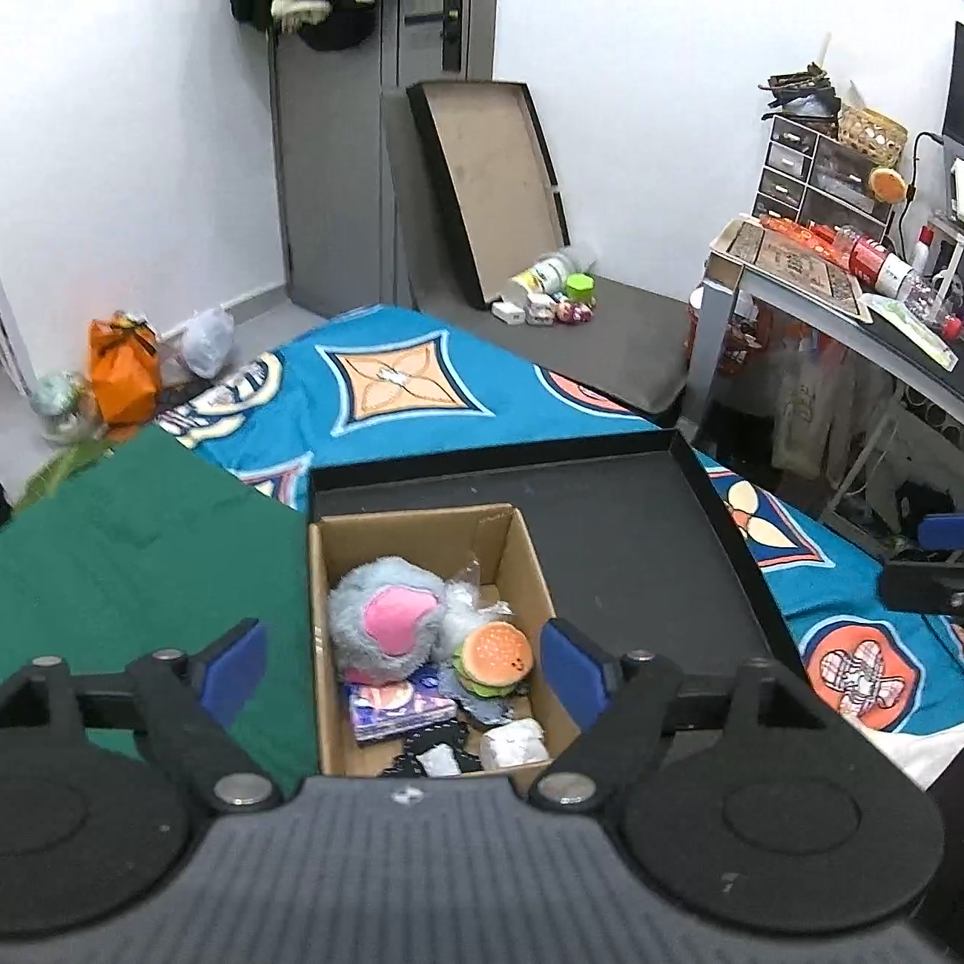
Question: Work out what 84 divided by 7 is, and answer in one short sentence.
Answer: 84 divided by 7 is 12.

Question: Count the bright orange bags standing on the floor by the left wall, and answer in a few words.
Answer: One orange bag.

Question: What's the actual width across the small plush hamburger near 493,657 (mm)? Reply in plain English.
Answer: It measures about 54 mm.

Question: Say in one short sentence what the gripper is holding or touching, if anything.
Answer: The gripper's jaws are open and it isn't holding anything.

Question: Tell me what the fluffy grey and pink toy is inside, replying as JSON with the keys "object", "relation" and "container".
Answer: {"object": "fluffy grey and pink toy", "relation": "in", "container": "cardboard box"}

